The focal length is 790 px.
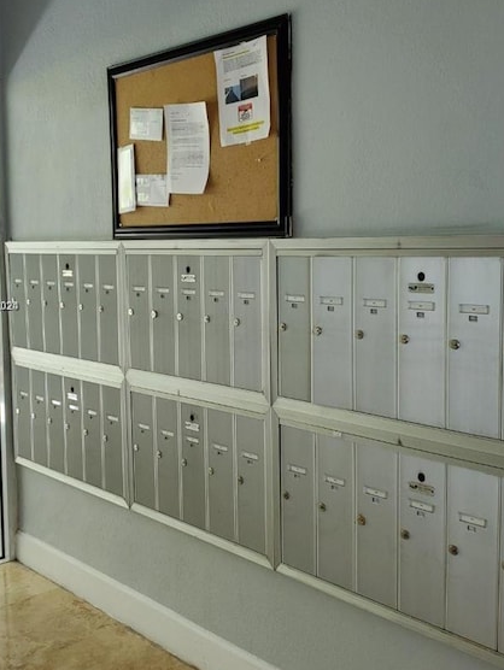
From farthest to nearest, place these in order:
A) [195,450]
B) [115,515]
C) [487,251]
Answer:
1. [115,515]
2. [195,450]
3. [487,251]

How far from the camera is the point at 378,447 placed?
1882mm

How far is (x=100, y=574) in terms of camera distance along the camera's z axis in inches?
116

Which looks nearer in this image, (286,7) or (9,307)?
(286,7)

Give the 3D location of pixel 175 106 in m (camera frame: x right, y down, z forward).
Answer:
(-0.23, -0.70, 2.39)

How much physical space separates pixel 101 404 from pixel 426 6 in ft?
5.58

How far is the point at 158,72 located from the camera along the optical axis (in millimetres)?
2443

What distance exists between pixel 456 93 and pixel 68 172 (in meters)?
1.66

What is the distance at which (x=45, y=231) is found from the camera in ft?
10.0

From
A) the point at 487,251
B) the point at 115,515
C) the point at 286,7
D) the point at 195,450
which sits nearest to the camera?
the point at 487,251

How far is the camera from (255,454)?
2.21 metres

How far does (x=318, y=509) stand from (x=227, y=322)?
1.89 ft

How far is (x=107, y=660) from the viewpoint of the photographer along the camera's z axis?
2.59 meters

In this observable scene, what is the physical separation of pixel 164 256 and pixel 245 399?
54 centimetres

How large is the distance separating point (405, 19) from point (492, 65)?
0.26m

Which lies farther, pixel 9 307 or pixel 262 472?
pixel 9 307

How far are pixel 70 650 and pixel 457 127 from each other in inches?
81.4

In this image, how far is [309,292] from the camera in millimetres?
2002

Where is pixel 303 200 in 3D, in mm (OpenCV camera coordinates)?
(134, -353, 2056)

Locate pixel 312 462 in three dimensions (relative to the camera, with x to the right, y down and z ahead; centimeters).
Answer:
(16, 33, 205)

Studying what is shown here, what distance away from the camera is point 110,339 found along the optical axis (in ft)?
8.89

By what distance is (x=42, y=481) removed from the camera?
323 centimetres
